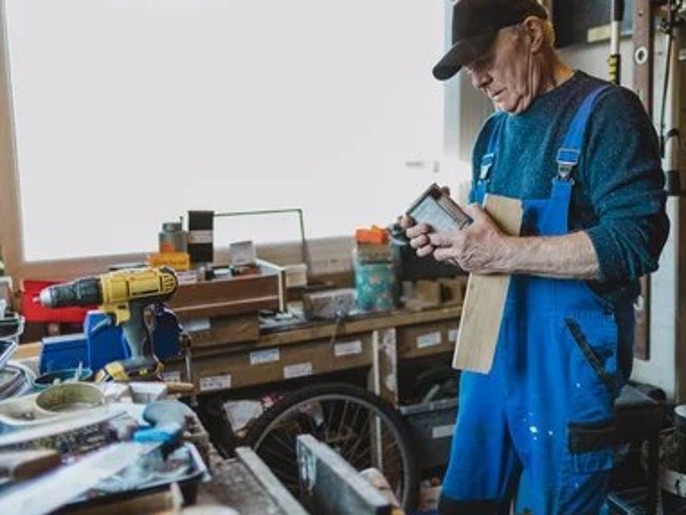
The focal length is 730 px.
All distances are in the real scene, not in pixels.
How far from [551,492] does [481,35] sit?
101cm

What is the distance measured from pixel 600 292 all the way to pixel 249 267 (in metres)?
1.63

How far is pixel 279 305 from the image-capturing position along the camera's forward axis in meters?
2.82

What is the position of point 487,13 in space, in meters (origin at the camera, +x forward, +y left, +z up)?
(1.60, -0.32, 0.55)

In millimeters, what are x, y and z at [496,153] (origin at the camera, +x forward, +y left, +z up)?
(1773, -378, 256)

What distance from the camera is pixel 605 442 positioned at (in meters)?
1.50

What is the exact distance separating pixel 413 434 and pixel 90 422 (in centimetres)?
195

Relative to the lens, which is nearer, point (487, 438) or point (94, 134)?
point (487, 438)

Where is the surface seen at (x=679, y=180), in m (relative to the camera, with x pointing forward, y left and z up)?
(2.89, -1.39, 0.31)

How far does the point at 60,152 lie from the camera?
120 inches

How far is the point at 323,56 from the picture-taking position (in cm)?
343

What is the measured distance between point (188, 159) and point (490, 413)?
2.04m

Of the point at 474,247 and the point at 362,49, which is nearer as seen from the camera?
the point at 474,247

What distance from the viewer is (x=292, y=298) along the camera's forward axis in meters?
3.25

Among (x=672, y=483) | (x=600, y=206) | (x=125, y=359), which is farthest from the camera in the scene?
(x=672, y=483)

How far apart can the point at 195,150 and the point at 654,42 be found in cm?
203

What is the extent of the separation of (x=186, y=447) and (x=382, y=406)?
5.97ft

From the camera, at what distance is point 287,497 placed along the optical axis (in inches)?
37.9

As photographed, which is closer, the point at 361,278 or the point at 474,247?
the point at 474,247

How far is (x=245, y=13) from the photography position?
3260 mm

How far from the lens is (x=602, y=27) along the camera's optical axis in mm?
3257

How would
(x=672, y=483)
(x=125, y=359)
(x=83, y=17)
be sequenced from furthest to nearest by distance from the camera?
(x=83, y=17) → (x=672, y=483) → (x=125, y=359)

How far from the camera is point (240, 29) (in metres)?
3.26
